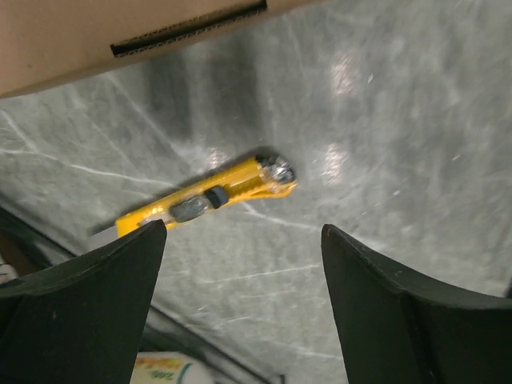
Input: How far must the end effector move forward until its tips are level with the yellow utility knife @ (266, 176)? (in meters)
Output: 0.055 m
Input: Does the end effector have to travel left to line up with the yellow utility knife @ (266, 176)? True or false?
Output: False
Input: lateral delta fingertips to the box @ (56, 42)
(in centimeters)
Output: Left 6.8 cm
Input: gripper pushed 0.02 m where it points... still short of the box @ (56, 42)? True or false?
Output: True
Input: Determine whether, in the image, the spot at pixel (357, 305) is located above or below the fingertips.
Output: Below
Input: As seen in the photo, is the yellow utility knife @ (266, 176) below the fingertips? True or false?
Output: False
